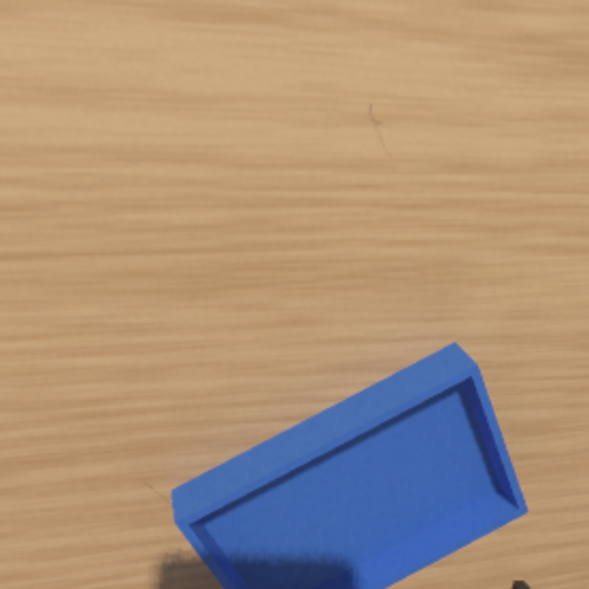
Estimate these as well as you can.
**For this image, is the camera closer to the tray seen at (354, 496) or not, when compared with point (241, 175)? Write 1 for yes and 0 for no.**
0

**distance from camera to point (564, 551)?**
0.275 meters

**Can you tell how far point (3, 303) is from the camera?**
0.178 meters

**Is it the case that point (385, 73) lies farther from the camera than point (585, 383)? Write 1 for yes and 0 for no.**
0

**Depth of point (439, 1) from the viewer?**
0.175 meters

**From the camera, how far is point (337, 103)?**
0.179 meters

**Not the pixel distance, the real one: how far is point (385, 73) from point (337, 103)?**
0.015 meters

